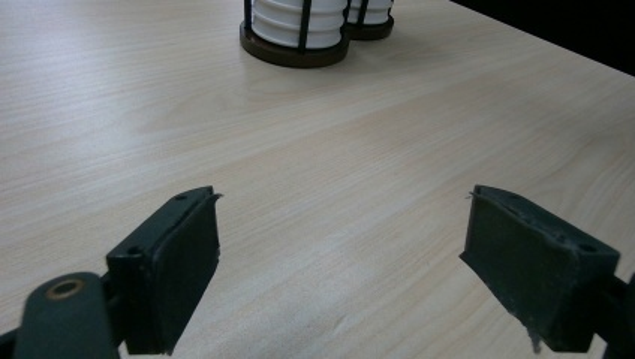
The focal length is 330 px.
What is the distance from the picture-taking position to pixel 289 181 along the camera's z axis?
0.189m

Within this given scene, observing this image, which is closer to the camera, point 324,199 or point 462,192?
point 324,199

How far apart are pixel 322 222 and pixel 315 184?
0.027 metres

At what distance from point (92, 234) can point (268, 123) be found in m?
0.123

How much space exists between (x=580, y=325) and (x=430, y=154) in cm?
16.8

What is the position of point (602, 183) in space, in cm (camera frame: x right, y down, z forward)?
(20.4, 0.2, 23.0)

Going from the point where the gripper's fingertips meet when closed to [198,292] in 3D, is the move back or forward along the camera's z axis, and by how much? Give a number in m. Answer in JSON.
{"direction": "back", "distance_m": 0.034}

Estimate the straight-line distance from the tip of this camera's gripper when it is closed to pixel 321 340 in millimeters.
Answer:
59

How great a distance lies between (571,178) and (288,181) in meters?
0.201

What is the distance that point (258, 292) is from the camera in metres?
0.139

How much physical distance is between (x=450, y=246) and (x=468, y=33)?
0.353 metres

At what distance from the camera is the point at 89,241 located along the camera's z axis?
0.146m

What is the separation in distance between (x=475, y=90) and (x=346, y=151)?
0.172 m

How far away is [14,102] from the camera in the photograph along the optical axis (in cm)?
20.6

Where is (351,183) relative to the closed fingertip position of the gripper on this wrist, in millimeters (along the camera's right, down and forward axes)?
(11, -5, 82)

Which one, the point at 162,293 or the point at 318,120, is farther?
the point at 318,120

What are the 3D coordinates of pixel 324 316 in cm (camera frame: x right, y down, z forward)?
(0.3, 5.7, 13.6)

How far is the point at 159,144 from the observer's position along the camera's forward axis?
7.76 inches

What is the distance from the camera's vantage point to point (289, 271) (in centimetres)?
14.9

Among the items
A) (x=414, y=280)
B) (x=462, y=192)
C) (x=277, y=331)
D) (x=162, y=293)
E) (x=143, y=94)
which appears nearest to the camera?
(x=162, y=293)

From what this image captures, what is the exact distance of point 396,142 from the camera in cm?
23.0

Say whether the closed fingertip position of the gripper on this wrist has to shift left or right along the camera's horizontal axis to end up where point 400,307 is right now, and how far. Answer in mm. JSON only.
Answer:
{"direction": "right", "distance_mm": 27}

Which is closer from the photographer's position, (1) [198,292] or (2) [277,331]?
(1) [198,292]

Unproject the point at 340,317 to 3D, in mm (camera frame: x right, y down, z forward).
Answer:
(10, 58, 136)

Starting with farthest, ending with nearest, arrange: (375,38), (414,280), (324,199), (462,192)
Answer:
(375,38) > (462,192) > (324,199) > (414,280)

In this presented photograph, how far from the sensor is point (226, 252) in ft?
0.496

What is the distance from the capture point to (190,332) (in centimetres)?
12.4
